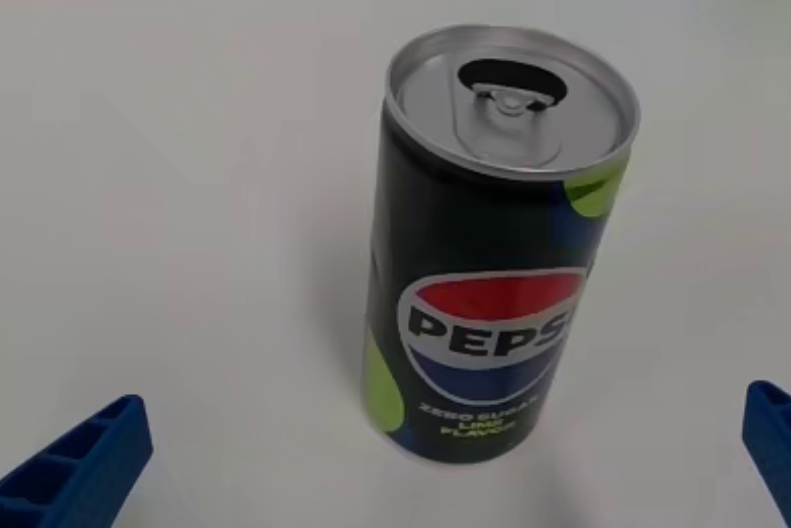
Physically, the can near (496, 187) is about 10.7 cm in length.
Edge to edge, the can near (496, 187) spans 4.7 cm.
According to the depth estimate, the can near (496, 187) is 14.3 cm from the camera.
